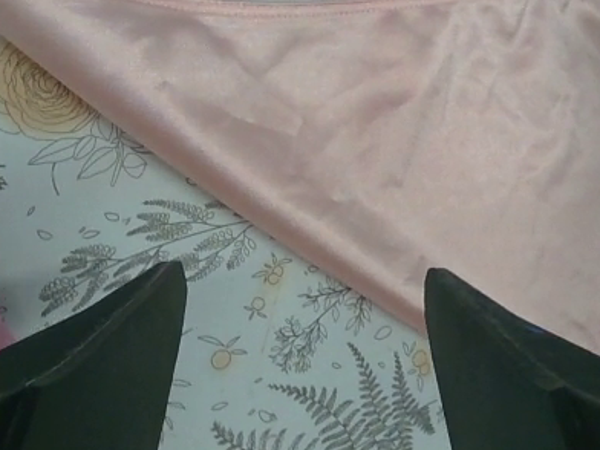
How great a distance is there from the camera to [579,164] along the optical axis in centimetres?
36.2

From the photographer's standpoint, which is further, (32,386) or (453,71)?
(453,71)

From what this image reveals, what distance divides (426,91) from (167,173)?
0.466ft

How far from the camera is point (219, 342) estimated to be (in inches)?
9.84

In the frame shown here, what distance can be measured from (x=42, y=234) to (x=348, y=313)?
0.448ft

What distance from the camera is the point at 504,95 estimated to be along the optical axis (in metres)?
0.331

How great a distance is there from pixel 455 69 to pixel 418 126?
0.042 meters

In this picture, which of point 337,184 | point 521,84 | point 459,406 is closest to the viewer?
point 459,406

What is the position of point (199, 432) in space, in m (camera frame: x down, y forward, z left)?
(0.084, 0.246, 0.040)

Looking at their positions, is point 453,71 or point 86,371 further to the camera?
point 453,71

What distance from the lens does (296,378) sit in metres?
0.267

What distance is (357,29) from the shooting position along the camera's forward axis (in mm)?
284

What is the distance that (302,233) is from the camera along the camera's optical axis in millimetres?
266

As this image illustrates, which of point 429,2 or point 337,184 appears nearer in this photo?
point 337,184

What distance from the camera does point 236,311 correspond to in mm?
253

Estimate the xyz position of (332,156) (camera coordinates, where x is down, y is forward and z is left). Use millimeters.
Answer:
(-31, 275, -15)

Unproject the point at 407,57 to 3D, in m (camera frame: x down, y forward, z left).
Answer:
(-0.084, 0.299, -0.054)

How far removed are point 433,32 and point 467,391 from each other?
0.781ft

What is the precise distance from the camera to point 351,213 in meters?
0.280

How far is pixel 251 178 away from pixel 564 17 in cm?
23.5

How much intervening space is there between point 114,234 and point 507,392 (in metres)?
0.174

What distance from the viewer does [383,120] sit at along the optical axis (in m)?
0.290

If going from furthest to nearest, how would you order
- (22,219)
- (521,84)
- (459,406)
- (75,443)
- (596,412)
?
(521,84) → (22,219) → (459,406) → (75,443) → (596,412)
